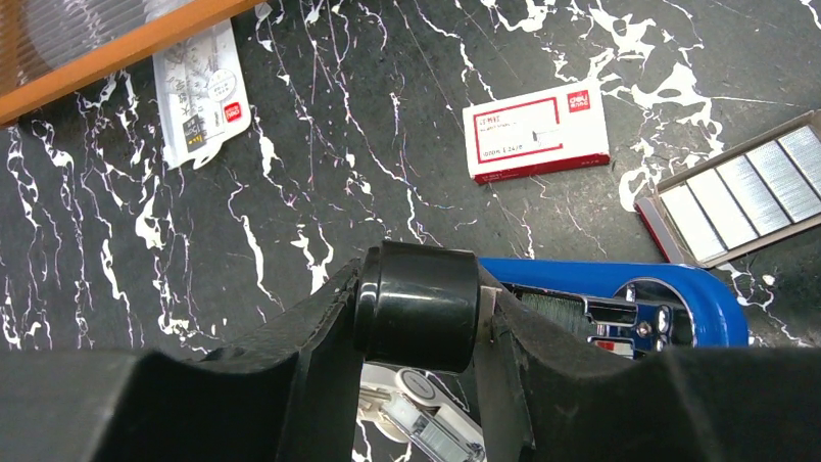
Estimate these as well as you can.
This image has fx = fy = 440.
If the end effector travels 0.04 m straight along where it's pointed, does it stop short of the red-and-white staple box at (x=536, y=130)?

yep

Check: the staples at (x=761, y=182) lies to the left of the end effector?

nope

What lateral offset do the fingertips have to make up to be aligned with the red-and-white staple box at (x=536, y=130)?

right: 0.057 m

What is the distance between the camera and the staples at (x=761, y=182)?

0.187 m

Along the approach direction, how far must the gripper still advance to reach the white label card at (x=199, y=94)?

0.201 m

